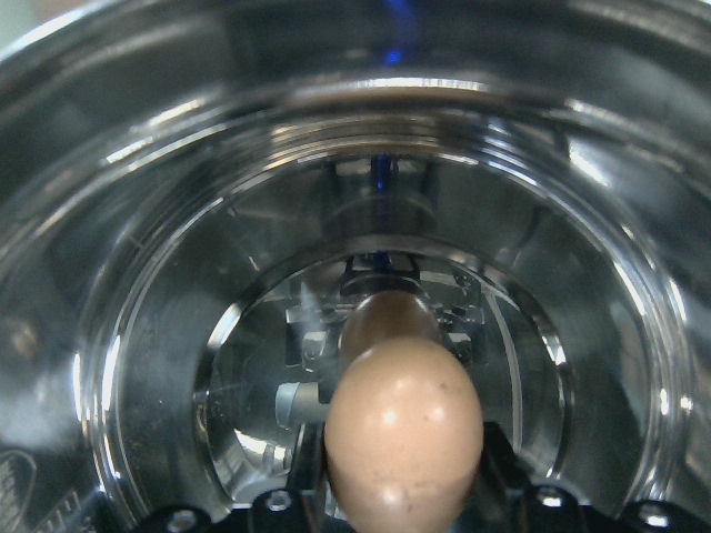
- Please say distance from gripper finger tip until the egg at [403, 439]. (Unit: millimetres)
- ~53 millimetres
